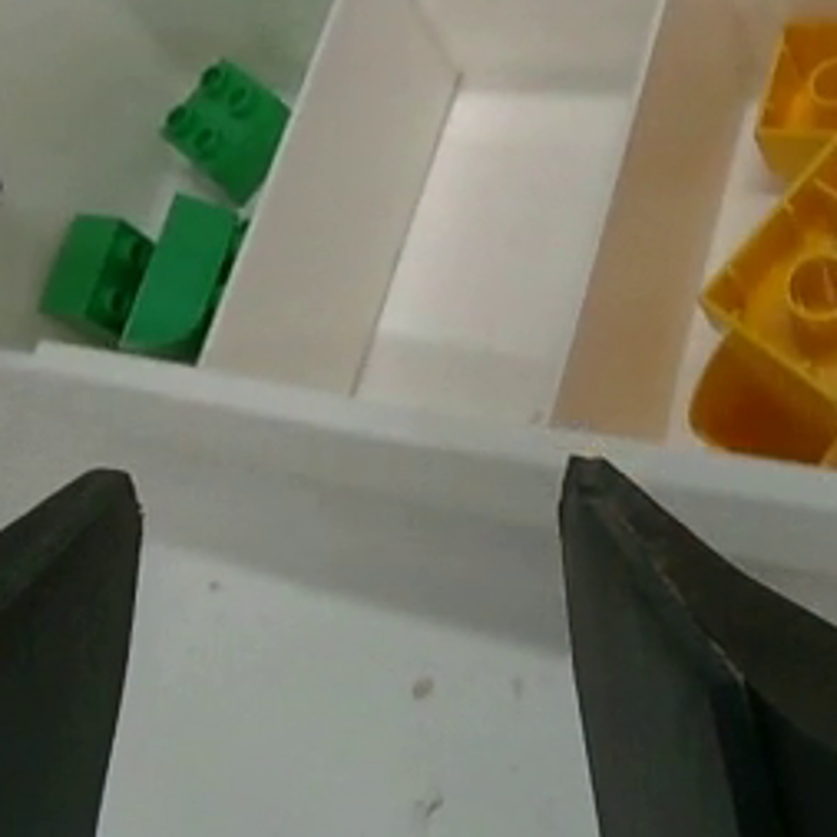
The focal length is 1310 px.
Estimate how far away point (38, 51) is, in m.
0.379
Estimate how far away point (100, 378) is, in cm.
26.9
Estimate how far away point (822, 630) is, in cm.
9.5
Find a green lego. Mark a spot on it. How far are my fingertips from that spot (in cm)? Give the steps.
Where the fingertips would meet: pixel (347, 493), depth: about 14.9 cm
Green lego: pixel (229, 124), depth: about 39.1 cm
Ahead = object depth - fingertip depth = 39.1 - 14.9 = 24.2 cm
Right of the fingertips: about -4.4 cm
Down from the fingertips: about -7.9 cm
Total distance = sqrt(ahead^2 + right^2 + down^2) = sqrt(24.2^2 + (-4.4)^2 + (-7.9)^2) = 25.8 cm
